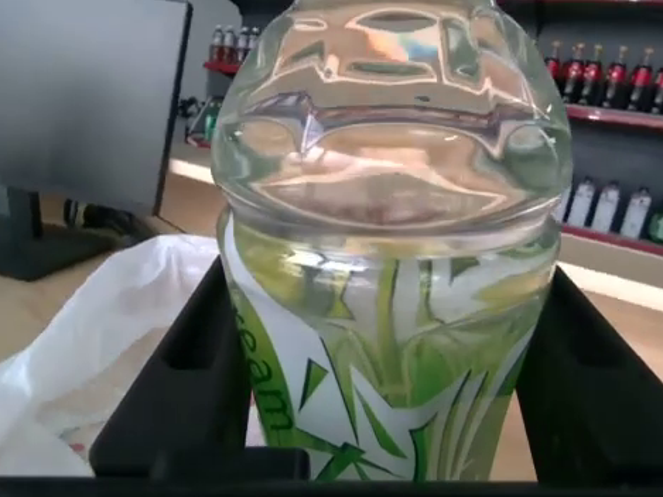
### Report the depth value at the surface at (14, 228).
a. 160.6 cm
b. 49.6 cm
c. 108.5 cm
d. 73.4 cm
d. 73.4 cm

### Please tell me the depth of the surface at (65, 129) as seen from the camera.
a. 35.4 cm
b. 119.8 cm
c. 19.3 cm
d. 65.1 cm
d. 65.1 cm

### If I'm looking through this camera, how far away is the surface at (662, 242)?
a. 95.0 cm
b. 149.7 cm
b. 149.7 cm

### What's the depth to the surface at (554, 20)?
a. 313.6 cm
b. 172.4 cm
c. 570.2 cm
b. 172.4 cm

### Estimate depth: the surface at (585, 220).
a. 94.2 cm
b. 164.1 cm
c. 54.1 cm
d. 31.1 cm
b. 164.1 cm

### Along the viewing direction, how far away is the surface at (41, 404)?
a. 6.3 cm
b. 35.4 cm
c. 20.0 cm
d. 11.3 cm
b. 35.4 cm

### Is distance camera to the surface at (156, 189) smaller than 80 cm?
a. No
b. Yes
b. Yes

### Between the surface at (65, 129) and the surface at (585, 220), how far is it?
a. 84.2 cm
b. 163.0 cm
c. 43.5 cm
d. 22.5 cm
b. 163.0 cm

